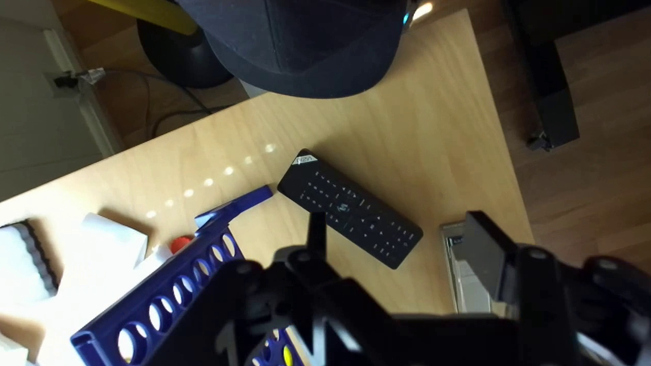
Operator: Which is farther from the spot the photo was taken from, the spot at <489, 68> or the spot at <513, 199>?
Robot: The spot at <489, 68> is further away.
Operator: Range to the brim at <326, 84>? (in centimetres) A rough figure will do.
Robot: About 37cm.
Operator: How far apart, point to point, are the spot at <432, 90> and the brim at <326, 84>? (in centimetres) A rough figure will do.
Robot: ~11cm
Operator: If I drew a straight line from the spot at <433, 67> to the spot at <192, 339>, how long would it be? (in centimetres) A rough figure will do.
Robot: It comes to 37cm.
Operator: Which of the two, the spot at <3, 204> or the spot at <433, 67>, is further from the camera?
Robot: Probably the spot at <3, 204>.
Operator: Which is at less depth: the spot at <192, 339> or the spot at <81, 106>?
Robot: The spot at <192, 339> sits closer.
